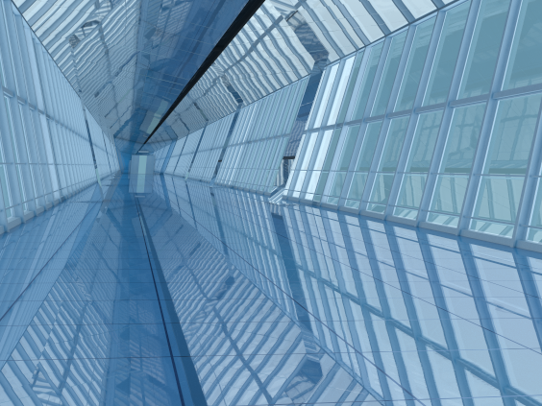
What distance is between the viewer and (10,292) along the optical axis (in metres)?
6.96

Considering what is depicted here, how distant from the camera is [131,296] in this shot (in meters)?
6.86

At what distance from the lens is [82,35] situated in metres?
21.5

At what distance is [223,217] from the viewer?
17426 millimetres

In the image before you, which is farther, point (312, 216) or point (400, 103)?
point (400, 103)

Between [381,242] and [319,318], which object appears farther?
[381,242]

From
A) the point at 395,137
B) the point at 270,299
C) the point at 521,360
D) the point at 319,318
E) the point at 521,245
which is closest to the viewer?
the point at 521,360

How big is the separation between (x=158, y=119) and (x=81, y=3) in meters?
33.3

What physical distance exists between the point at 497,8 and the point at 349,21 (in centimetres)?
2180

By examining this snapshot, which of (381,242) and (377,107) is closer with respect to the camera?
(381,242)

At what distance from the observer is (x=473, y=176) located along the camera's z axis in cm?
1382

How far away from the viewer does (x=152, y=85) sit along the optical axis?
30.6 metres

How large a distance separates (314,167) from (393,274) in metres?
15.6

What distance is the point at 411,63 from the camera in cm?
3686

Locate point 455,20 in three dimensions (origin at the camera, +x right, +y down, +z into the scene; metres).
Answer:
(8.48, -7.95, 36.70)

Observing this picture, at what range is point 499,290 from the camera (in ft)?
24.7

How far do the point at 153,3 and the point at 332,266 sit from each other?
7785 millimetres

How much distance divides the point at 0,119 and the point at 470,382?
11.8 m

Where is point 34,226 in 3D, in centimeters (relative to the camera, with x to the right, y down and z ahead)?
(-373, 29, 1398)

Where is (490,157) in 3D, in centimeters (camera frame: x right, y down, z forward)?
(882, -168, 3370)

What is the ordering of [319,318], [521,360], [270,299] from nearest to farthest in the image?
[521,360], [319,318], [270,299]

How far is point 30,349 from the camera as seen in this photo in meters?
4.93

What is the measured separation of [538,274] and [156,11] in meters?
9.63
